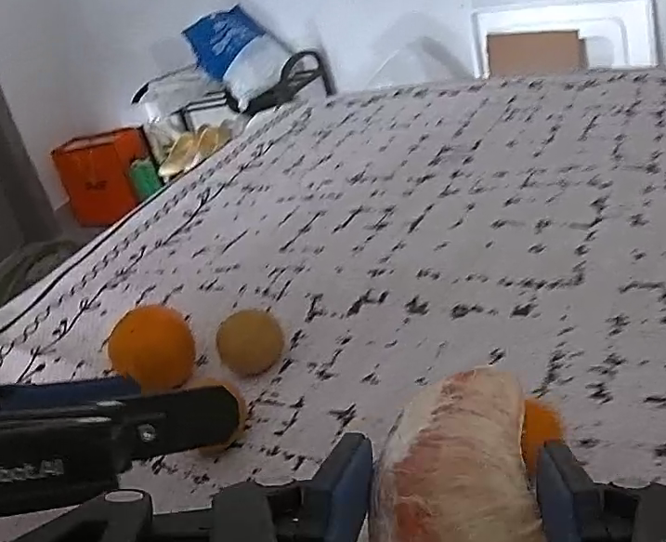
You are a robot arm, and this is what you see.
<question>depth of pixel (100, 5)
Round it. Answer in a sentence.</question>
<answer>Pixel (100, 5) has a depth from the camera of 222 cm.</answer>
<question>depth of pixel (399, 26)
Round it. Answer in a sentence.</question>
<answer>Pixel (399, 26) has a depth from the camera of 181 cm.</answer>
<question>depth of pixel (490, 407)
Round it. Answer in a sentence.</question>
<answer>Pixel (490, 407) has a depth from the camera of 13 cm.</answer>
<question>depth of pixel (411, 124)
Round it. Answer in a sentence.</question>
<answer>Pixel (411, 124) has a depth from the camera of 48 cm.</answer>
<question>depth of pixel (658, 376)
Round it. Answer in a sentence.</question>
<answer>Pixel (658, 376) has a depth from the camera of 21 cm.</answer>
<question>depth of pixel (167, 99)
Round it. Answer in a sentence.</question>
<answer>Pixel (167, 99) has a depth from the camera of 203 cm.</answer>
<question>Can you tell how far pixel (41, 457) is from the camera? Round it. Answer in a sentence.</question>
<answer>Relative to the camera, pixel (41, 457) sits at a depth of 15 cm.</answer>
